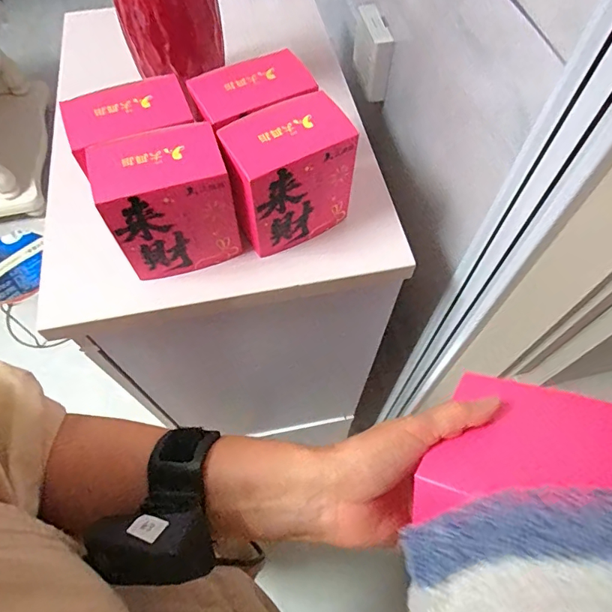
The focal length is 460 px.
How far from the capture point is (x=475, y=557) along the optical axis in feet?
0.695

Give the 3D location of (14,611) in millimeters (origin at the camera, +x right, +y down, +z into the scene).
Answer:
(-112, 117, 176)

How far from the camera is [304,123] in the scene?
38.3 cm

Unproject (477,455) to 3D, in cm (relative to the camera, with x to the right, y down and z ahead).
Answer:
(9.8, 8.5, 26.2)

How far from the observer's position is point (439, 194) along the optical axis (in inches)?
21.82

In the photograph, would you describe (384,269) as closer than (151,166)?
No

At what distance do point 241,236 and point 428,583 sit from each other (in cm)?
31.1

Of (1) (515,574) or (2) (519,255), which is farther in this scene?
(2) (519,255)

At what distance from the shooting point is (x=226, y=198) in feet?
1.256

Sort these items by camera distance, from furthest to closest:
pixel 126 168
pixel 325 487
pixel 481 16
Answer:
pixel 481 16
pixel 126 168
pixel 325 487

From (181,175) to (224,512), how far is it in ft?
0.808

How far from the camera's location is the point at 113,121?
0.388m

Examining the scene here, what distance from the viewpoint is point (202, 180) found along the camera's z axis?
1.181 ft

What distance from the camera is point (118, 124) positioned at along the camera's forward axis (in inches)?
15.27

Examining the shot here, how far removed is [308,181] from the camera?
0.392 m

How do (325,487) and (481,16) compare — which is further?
(481,16)

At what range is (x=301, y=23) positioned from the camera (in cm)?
67.7

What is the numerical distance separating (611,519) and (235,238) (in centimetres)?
34.1

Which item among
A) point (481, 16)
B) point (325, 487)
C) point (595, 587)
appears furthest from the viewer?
point (481, 16)

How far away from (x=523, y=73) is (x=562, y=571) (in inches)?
13.26

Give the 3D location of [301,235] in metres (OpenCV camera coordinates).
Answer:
(-0.004, -0.070, 0.452)

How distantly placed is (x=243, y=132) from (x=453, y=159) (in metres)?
0.248

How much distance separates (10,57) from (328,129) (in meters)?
1.950
